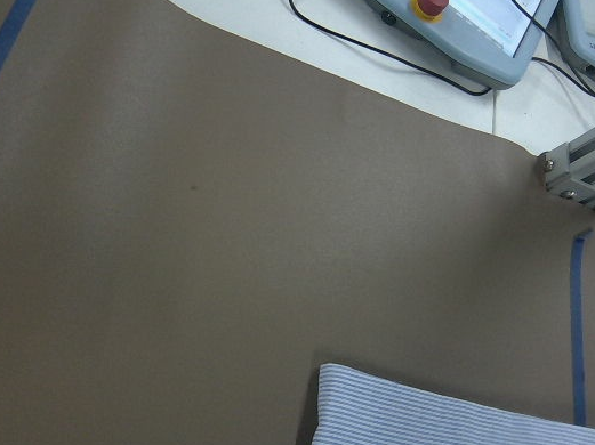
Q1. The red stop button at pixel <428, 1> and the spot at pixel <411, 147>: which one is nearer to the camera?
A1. spot at pixel <411, 147>

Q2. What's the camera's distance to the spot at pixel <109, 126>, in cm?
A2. 29.8

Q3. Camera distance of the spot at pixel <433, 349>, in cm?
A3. 32.2

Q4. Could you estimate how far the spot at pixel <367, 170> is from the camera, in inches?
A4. 13.8

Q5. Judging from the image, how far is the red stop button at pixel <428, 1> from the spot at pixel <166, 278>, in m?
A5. 0.393

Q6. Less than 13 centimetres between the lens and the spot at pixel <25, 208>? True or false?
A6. False

